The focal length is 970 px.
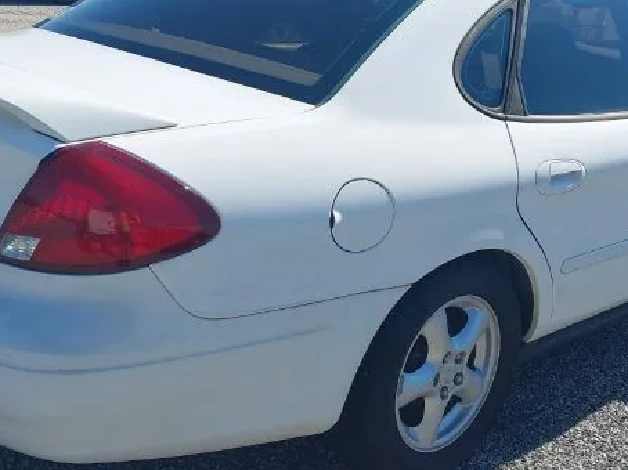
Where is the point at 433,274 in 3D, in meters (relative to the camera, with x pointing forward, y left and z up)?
(2.70, -0.33, -0.11)

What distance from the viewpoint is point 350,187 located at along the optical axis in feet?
7.96

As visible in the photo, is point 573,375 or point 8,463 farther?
point 573,375

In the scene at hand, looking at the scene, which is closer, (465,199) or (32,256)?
(32,256)

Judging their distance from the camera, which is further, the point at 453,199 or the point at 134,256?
the point at 453,199

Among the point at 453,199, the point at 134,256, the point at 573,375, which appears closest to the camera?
the point at 134,256

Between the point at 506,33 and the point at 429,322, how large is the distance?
95 cm

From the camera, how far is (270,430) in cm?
248

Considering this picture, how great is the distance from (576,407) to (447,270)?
1.09 meters

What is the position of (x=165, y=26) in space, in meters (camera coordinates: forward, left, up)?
(3.09, 0.47, 0.66)

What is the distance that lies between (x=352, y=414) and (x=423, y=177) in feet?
2.24

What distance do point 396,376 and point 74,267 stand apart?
37.4 inches

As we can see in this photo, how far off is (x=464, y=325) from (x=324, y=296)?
27.7 inches

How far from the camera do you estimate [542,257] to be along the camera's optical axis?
9.82ft

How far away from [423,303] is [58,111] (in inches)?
42.5

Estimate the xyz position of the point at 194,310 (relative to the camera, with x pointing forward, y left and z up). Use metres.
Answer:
(2.22, 0.27, -0.17)

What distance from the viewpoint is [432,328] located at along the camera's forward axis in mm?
2807

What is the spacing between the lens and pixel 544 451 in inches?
126

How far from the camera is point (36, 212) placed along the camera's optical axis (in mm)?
2215

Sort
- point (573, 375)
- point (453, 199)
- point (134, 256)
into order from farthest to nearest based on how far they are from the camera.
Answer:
1. point (573, 375)
2. point (453, 199)
3. point (134, 256)

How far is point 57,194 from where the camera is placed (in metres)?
2.19

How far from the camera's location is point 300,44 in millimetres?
2836

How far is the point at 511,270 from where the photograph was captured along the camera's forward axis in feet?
9.84
